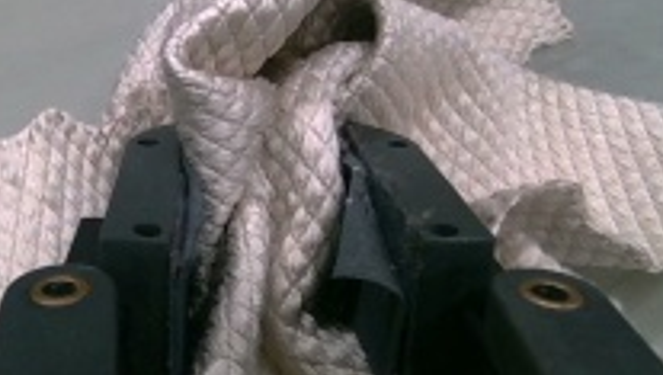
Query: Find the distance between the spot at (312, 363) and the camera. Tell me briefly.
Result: The spot at (312, 363) sits about 3.4 inches away.
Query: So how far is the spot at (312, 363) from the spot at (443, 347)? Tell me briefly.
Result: Straight line: 0.7 inches.
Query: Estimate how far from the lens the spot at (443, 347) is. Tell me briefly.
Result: About 3.1 inches.
